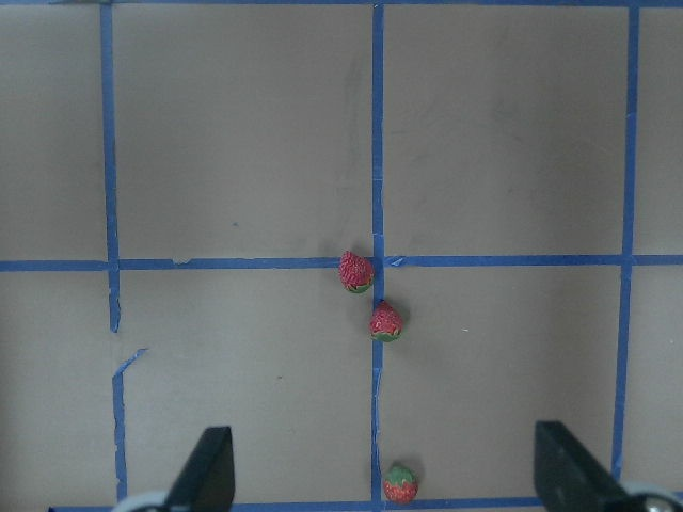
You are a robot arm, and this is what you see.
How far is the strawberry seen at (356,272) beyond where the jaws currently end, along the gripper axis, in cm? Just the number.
27.3
